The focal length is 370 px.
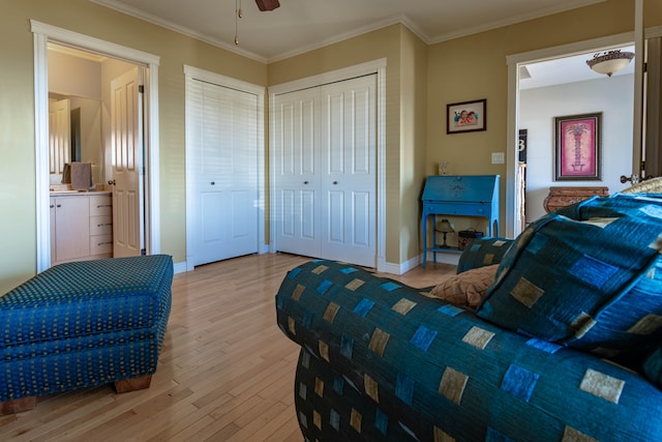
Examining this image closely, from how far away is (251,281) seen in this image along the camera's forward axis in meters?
3.56

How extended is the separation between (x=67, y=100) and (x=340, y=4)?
386 cm

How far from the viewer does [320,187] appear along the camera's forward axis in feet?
14.5

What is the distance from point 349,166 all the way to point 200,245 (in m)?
1.88

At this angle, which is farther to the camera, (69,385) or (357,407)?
(69,385)

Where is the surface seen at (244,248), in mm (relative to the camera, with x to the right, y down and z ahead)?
(-1088, 352, 4688)

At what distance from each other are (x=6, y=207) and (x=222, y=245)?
2018mm

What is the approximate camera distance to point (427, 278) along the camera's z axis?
11.9 ft

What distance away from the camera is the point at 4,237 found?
2.82 meters

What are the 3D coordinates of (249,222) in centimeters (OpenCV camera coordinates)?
(-103, 1, 473)

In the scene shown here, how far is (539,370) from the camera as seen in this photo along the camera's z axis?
1.73 ft

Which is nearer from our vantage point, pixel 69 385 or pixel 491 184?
pixel 69 385

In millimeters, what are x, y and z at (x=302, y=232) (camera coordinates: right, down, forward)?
(-356, 142, 4656)

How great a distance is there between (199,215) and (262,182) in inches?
40.5

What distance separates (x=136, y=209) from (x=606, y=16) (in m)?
4.76

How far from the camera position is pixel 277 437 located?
140cm

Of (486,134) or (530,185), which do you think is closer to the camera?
(486,134)

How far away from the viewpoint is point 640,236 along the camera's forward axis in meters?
0.52

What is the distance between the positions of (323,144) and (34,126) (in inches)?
104

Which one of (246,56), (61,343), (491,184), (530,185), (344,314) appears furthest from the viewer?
(530,185)

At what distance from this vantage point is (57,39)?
304cm

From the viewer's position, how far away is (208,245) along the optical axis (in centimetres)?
424

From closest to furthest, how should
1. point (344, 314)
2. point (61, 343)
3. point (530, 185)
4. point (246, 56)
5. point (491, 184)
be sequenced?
point (344, 314)
point (61, 343)
point (491, 184)
point (246, 56)
point (530, 185)
